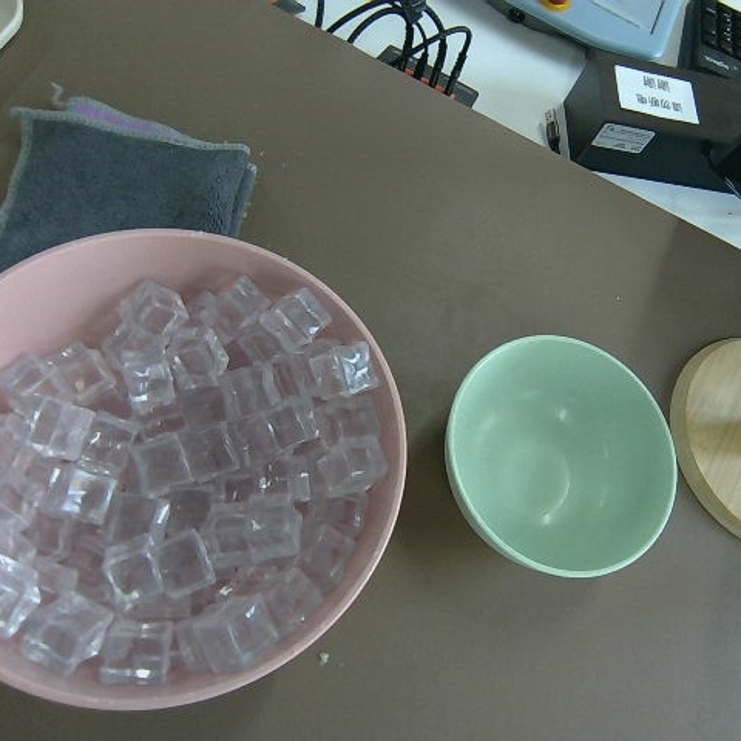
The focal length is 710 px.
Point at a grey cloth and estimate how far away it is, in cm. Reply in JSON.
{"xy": [98, 170], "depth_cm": 41.7}
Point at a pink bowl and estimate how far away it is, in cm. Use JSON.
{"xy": [59, 297], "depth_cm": 32.2}
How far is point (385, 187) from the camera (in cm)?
48.3
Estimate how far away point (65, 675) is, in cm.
26.9
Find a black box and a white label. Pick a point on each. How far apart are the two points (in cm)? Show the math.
Black box: pixel (618, 139), depth ≈ 64.4 cm
White label: pixel (649, 93), depth ≈ 64.5 cm
Difference in the image plane ≈ 5.1 cm
Depth difference = 64.5 − 64.4 = 0.1 cm
Total distance = √(difference in the image plane² + depth difference²) = √(5.1² + 0.1²) = 5.1 cm
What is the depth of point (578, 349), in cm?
41.4
